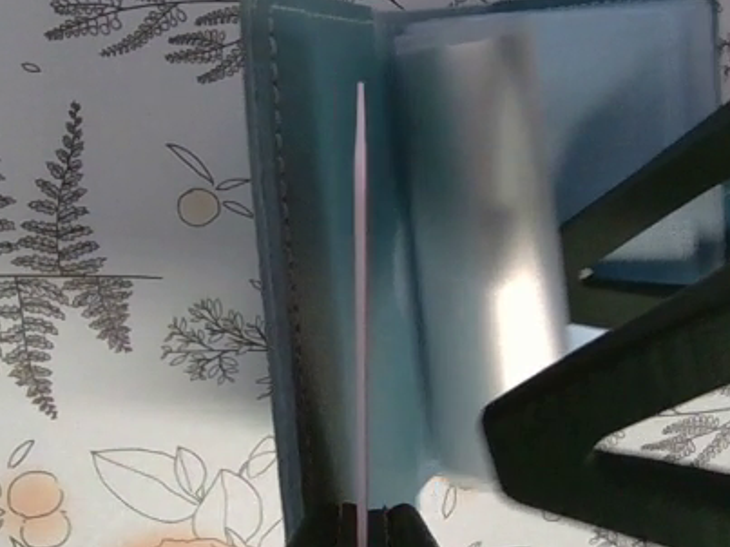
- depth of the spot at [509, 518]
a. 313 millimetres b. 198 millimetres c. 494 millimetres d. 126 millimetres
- b.
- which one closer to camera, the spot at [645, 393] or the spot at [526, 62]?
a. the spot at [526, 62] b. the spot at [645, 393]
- b.
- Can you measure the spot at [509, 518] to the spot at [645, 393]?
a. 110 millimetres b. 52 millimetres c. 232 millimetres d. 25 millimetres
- a.
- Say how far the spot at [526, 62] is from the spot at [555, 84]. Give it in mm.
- 11 millimetres
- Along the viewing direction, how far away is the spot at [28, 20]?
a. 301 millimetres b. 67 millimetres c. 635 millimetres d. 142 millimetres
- d.
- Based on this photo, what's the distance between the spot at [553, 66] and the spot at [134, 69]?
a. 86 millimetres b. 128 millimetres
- a.
